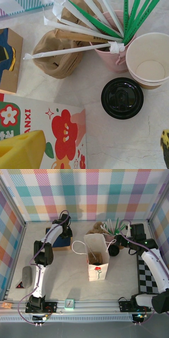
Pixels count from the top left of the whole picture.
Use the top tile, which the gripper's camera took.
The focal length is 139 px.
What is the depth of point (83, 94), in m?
0.37
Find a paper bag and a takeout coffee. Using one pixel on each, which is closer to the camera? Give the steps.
Paper bag: at (60, 130), depth ≈ 23.6 cm
Takeout coffee: at (123, 98), depth ≈ 31.2 cm
Compare the depths: 23.6 < 31.2
Closer to the camera: paper bag
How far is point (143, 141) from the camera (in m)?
0.30
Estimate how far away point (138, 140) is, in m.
0.31
